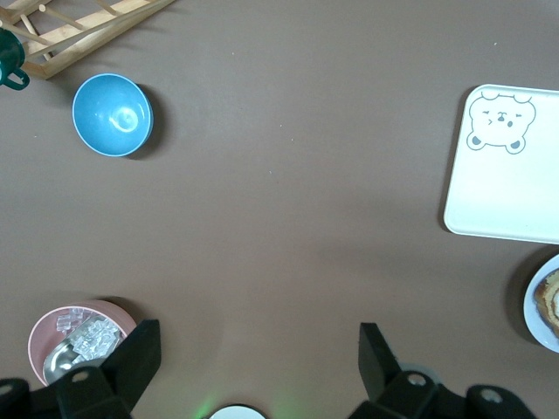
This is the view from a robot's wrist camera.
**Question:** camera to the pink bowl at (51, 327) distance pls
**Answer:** Around 64.2 centimetres

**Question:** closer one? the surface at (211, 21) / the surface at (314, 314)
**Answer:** The surface at (211, 21)

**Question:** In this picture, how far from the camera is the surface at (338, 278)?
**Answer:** Around 65.8 centimetres

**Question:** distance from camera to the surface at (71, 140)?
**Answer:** Around 62.6 centimetres

